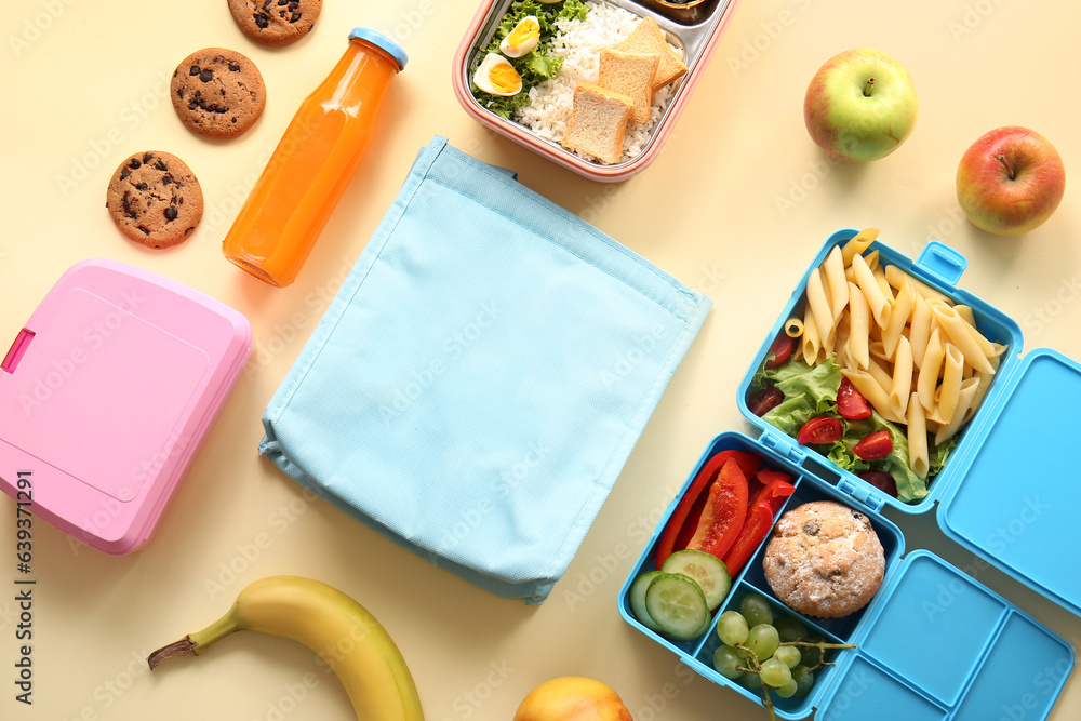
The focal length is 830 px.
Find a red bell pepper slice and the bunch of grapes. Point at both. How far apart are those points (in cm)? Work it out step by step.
Red bell pepper slice: pixel (693, 496), depth ≈ 55.1 cm
Bunch of grapes: pixel (768, 651), depth ≈ 52.3 cm
Difference across the image ≈ 10.1 cm
Depth difference = 55.1 - 52.3 = 2.8 cm
Total distance = √(difference across the image² + depth difference²) = √(10.1² + 2.8²) = 10.5 cm
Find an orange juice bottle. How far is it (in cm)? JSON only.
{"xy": [315, 161], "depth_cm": 56.5}
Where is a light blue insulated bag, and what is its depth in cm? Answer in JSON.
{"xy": [480, 377], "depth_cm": 54.9}
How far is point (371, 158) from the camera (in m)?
0.59
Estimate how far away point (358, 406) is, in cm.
54.4
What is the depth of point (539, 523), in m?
0.54
